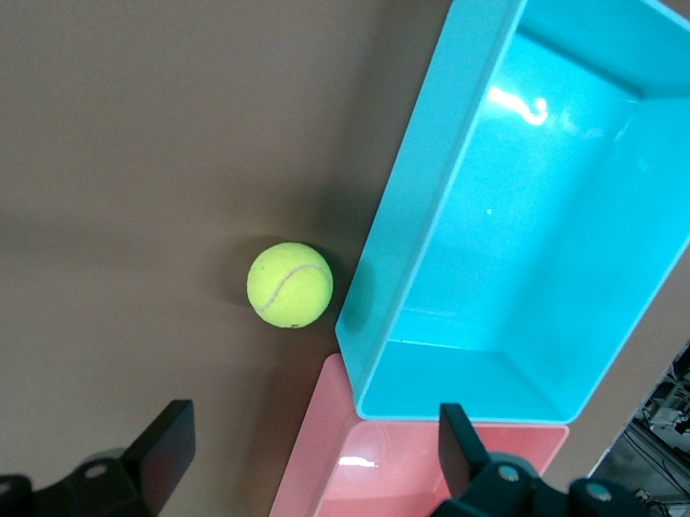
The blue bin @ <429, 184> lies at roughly 27 cm from the camera.
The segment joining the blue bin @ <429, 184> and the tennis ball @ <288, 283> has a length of 12 cm.
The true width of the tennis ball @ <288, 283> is 7 cm.
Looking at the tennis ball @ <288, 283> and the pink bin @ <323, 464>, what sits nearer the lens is the tennis ball.
